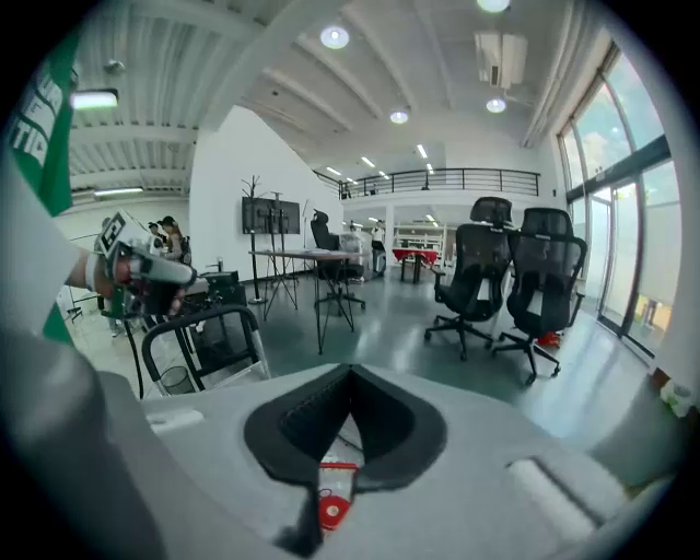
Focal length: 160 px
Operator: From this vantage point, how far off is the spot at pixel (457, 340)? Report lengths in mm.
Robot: 1336 millimeters.
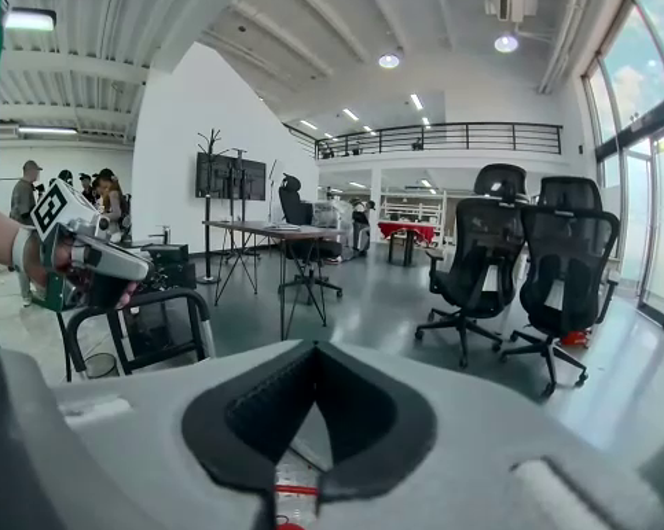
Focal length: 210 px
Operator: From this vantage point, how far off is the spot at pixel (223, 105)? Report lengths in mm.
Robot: 2475 millimeters.
